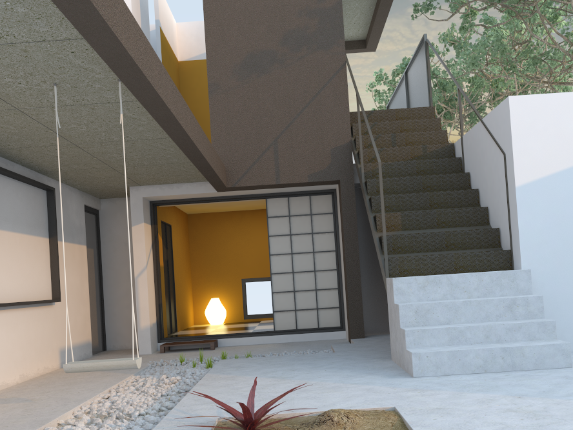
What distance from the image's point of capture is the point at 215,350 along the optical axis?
720cm

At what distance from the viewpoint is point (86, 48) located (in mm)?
3292

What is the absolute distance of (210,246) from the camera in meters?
10.6

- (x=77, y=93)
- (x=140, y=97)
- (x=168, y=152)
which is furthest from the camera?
(x=168, y=152)

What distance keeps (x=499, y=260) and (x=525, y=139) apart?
107 centimetres

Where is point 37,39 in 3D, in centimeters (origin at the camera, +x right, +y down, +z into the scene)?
(-133, -93, 314)

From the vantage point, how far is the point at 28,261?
5836mm

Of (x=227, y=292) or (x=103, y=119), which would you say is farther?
(x=227, y=292)

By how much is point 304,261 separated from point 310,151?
155 cm

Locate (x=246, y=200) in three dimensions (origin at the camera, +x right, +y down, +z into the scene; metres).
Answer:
(-0.58, -0.21, 8.37)

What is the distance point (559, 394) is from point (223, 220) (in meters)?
7.95

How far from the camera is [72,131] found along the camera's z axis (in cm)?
486

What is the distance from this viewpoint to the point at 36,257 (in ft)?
19.8

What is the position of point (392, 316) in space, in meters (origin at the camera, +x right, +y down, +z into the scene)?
(0.91, 0.88, 4.85)

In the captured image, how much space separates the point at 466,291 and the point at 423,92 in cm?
419

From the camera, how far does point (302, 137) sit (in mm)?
7230

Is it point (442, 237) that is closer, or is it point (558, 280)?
point (558, 280)

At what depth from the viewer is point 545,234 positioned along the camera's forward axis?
16.1ft

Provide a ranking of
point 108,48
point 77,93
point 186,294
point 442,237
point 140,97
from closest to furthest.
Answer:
point 108,48, point 140,97, point 77,93, point 442,237, point 186,294

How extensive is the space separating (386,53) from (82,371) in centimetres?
1810

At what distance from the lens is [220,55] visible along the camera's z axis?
24.2 ft

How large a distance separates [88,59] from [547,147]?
12.4 ft

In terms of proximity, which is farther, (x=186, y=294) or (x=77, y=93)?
(x=186, y=294)
